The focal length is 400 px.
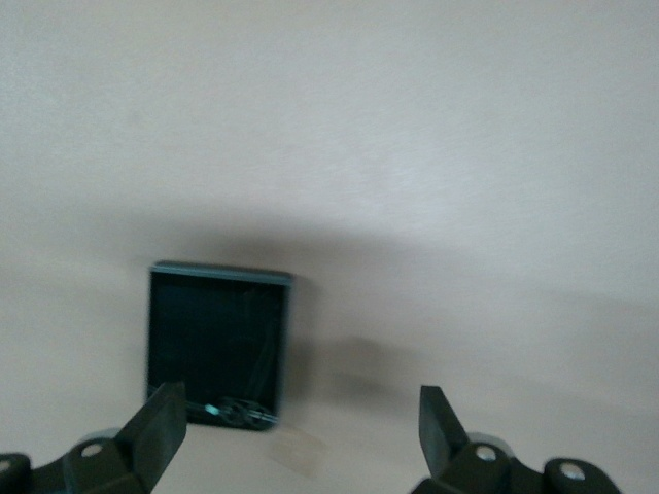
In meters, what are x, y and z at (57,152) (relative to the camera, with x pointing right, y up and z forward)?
(-0.147, 0.051, 0.211)

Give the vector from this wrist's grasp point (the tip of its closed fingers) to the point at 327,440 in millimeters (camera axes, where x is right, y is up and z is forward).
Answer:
(8, -48, 59)

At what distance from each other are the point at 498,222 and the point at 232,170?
14.3cm

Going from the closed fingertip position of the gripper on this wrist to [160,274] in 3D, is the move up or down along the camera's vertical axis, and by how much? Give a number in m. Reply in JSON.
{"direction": "up", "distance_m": 0.047}

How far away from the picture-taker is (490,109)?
20.4 centimetres

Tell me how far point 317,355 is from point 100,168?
0.154 m

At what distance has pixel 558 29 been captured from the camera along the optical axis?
0.199 metres

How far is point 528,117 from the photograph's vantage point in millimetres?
204

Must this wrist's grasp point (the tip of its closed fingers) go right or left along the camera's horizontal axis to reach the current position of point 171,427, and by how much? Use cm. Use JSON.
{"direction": "left", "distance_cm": 4.5}

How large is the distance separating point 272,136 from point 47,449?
218mm

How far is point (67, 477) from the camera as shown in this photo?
97 millimetres

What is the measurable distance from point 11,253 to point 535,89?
29.3 centimetres

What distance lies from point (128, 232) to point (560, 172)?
23.1 cm

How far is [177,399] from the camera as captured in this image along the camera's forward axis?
14.3 centimetres

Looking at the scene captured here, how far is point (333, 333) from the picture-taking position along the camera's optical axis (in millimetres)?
217

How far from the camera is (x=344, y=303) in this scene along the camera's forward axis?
0.705ft

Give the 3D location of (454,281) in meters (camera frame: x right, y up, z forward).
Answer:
(0.065, -0.018, 0.212)

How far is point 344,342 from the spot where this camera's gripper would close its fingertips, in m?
0.057

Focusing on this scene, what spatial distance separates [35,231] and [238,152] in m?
0.120

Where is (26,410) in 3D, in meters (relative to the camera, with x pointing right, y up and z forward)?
(-0.174, -0.092, 0.224)

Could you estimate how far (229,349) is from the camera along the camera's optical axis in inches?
7.89

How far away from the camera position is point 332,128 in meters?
0.207
